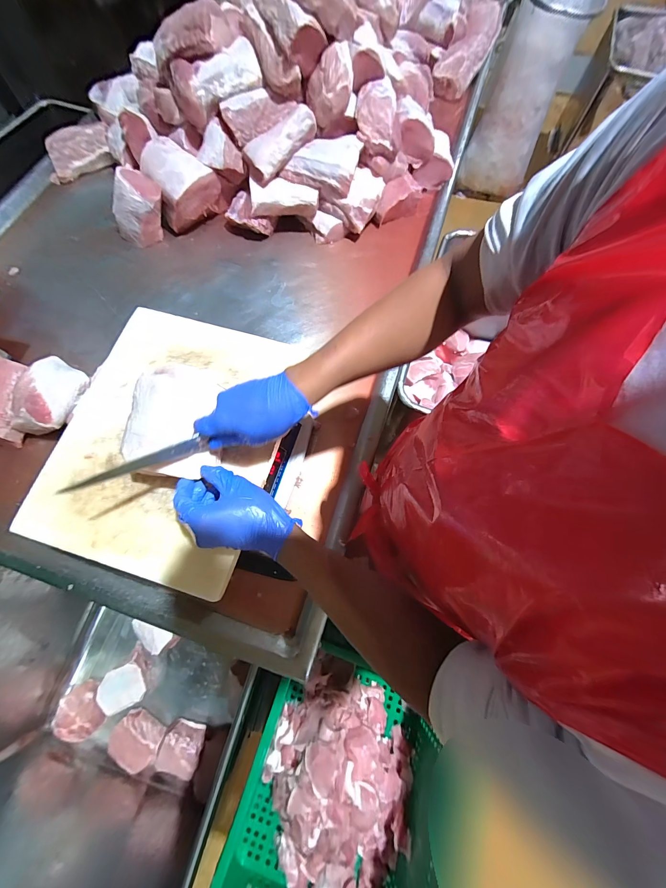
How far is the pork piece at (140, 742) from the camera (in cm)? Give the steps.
Endpoints: (156, 719), (118, 766)
Physical size ≈ 18.5 cm
Size in the image = √((156 − 118)² + (766 − 719)²) = 60 px
Focal length ≈ 310 px
Depth = focal length × physical size / size in the image = 310 × 18.5 / 60 = 95.6 cm
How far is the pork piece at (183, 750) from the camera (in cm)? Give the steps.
Endpoints: (190, 721), (171, 776)
Physical size ≈ 18.0 cm
Size in the image = √((190 − 171)² + (776 − 721)²) = 58 px
Depth = focal length × physical size / size in the image = 310 × 18.0 / 58 = 96.2 cm
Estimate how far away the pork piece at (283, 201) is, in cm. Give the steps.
Endpoints: (250, 196), (318, 199)
Physical size ≈ 17.0 cm
Size in the image = √((318 − 250)² + (199 − 196)²) = 68 px
Depth = focal length × physical size / size in the image = 310 × 17.0 / 68 = 77.5 cm
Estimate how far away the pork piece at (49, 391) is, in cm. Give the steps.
Endpoints: (65, 362), (23, 434)
Physical size ≈ 16.2 cm
Size in the image = √((65 − 23)² + (434 − 362)²) = 83 px
Depth = focal length × physical size / size in the image = 310 × 16.2 / 83 = 60.5 cm
